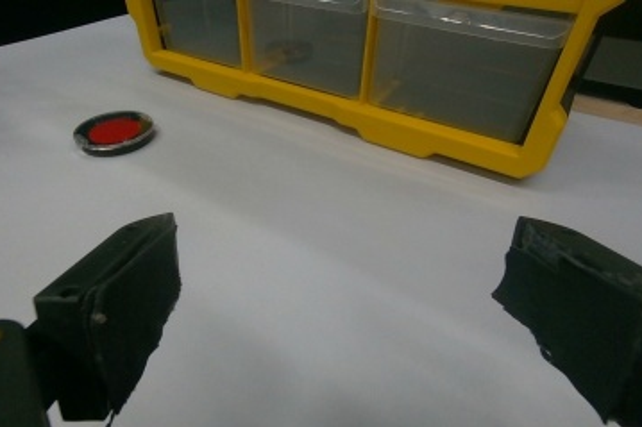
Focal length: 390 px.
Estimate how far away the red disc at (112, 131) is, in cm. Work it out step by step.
Physical size: about 4.2 cm
Endpoints: (90, 131), (140, 131)
Apparent size = 140 - 90 = 50 px
Depth = focal length * physical size / apparent size = 390 * 4.2 / 50 = 32.8 cm
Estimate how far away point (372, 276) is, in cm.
20.8
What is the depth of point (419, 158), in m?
0.294
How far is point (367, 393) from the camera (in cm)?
16.1
